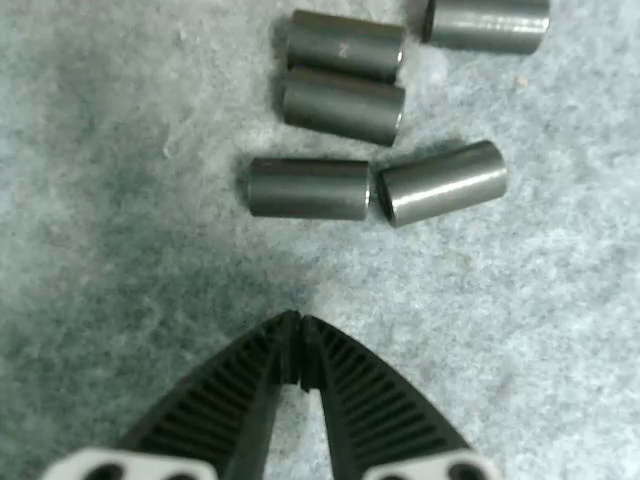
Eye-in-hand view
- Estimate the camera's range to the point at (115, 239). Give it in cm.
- 14.1 centimetres
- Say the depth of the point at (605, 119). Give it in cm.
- 14.8 centimetres
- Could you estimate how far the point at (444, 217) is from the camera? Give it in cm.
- 14.3 centimetres
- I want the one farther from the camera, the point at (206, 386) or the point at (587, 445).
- the point at (587, 445)
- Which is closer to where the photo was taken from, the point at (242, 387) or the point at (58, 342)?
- the point at (242, 387)
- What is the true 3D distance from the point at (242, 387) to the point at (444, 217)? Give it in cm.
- 8.2 centimetres
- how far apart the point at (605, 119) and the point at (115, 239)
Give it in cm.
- 16.1 centimetres
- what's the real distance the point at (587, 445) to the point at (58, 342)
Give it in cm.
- 16.2 centimetres
